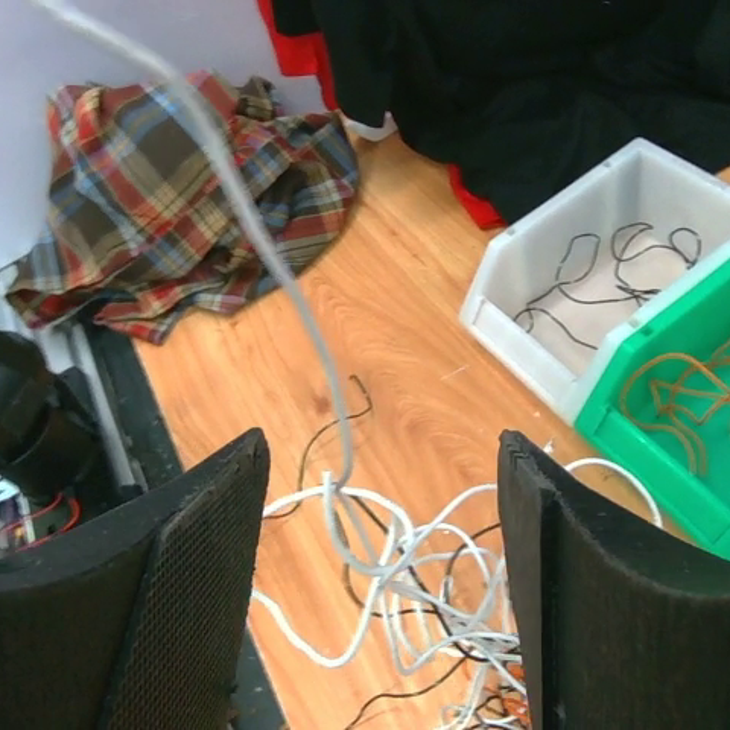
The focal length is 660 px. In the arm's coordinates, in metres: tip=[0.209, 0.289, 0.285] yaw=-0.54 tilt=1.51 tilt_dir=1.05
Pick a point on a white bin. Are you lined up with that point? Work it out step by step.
White bin: pixel (642, 227)
Where the gripper would land if lowered vertically: (506, 684)
Error right in the picture ≈ 0.134 m
Error up in the picture ≈ 0.316 m
Picture right, in the arm's axes = (cos(yaw), sin(yaw)) = (cos(-0.54), sin(-0.54)) = (0.858, -0.514)
Picture up, in the arm's axes = (-sin(yaw), cos(yaw)) = (0.514, 0.858)
Move = error right × picture right + error up × picture up = 0.134 × (0.858, -0.514) + 0.316 × (0.514, 0.858) = (0.277, 0.202) m
Target = tip + move = (0.209, 0.289) + (0.277, 0.202) = (0.486, 0.491) m
Length of the move = √(0.277² + 0.202²) = 0.343 m
Lined up (within 0.02 m)? 0.343 ≥ 0.02, so no
